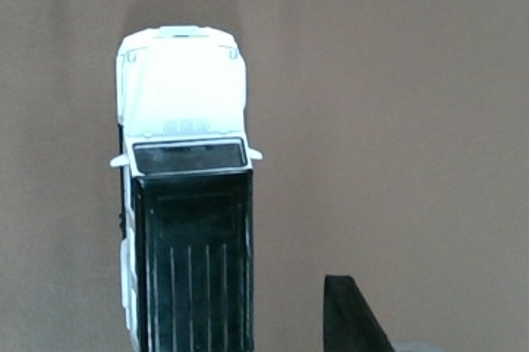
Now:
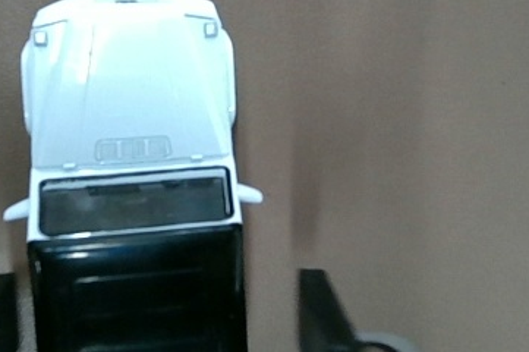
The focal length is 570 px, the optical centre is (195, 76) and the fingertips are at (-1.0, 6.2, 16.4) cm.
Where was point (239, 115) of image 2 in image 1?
[247, 107]
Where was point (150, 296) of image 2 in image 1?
[202, 209]
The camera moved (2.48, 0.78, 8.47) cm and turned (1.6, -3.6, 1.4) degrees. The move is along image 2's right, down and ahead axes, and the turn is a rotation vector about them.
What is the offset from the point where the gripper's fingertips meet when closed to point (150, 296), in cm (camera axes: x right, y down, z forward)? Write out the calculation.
Same point in image 1: (202, 209)
Lens distortion: small
With the camera's turn undone = (202, 209) rotated by (-1.6, 3.6, -1.4) degrees = (242, 226)
Parallax in x = 242 - 150 = 92 px
Pixels from centre = 242 - 195 = 47 px
Depth = (focal length * move right - pixels from centre * move ahead) / parallax = (570 * 2.48 - 47 * 8.47) / 92 = (1413.6 - 398.09) / 92 = 1015.51 / 92 = 11.0 cm
Right of the camera = (x - centre x) * depth / focal length = (150 - 195) * 11.0 / 570 = -0.9 cm
Down from the camera = (y - centre y) * depth / focal length = (296 - 76) * 11.0 / 570 = 4.2 cm
Offset = (right, down, depth) - fingertips = (-0.9, 4.2, 11.0) - (-1.0, 6.2, 16.4) = (0.1, -2.0, -5.4) cm
Between the fingers? no
